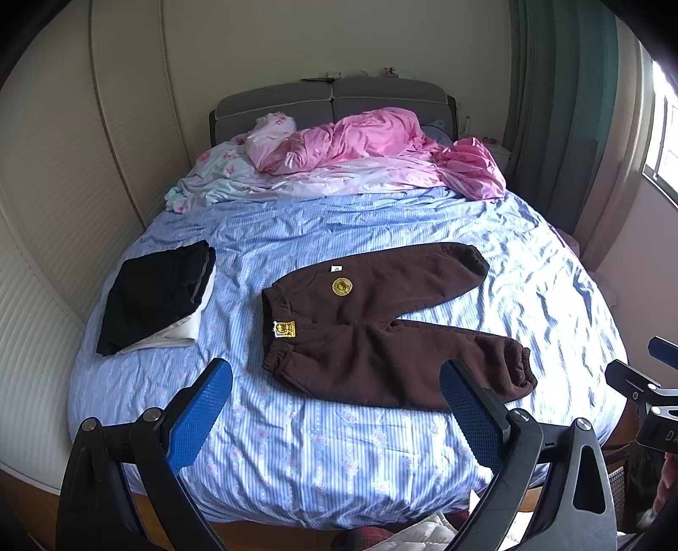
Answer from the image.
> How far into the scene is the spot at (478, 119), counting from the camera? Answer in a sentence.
The camera is 172.9 cm from the spot at (478, 119).
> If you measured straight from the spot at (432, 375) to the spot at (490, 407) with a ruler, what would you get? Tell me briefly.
About 38.8 cm, straight-line.
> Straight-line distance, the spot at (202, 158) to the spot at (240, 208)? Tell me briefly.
Around 61.4 cm.
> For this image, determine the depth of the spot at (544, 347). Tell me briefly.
Approximately 44.4 cm.
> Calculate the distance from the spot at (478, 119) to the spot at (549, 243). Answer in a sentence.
It's about 183.1 cm.
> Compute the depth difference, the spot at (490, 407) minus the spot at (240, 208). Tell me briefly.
-78.3 cm, approximately.
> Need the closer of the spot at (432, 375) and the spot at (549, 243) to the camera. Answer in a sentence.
The spot at (432, 375) is closest.
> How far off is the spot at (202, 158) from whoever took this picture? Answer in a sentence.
It's roughly 112.6 cm from the lens.
